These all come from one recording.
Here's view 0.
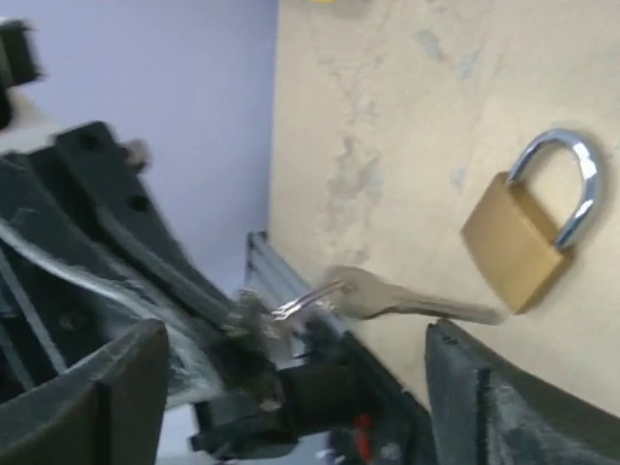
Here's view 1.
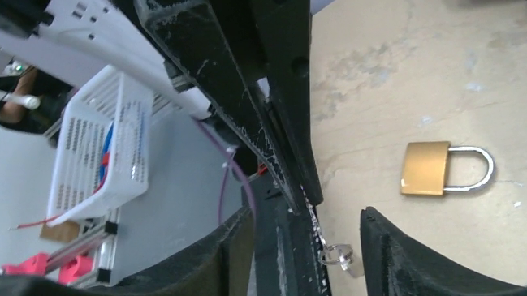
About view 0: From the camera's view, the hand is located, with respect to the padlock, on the left.
